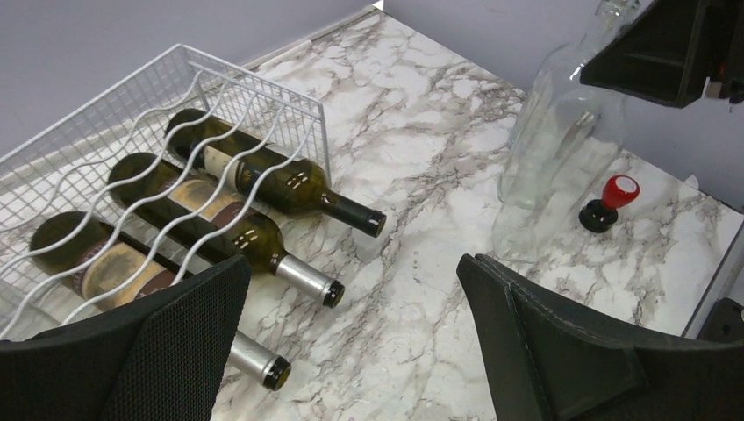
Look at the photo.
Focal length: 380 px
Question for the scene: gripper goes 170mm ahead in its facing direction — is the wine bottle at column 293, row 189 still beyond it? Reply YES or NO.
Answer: YES
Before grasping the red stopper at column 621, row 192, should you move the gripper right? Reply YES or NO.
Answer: YES
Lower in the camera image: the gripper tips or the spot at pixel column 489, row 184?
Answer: the gripper tips
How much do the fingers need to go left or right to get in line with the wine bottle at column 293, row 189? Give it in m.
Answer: left: 0.084m
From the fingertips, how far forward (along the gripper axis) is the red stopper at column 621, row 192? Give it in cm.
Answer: 21.8cm
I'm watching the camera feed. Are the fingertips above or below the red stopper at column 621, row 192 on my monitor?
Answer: below
